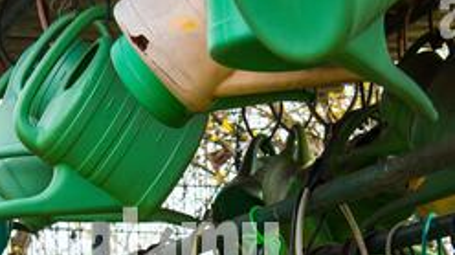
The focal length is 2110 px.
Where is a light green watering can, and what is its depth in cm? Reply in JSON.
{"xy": [19, 162], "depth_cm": 435.8}
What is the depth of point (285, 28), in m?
3.008
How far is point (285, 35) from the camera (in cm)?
300.9
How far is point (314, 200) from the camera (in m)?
3.924
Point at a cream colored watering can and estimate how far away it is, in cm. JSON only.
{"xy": [182, 41], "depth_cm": 353.1}
